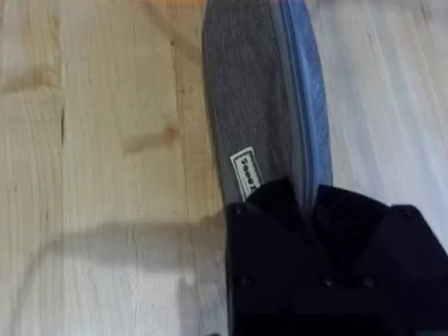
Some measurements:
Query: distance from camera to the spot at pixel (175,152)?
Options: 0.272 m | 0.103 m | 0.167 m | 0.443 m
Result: 0.272 m
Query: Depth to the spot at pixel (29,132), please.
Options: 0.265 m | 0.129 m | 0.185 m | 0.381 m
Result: 0.265 m
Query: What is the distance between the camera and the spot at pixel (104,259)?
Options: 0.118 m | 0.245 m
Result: 0.245 m
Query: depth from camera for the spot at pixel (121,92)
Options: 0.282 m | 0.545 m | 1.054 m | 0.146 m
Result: 0.282 m
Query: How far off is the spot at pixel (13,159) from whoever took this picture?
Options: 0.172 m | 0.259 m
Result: 0.259 m
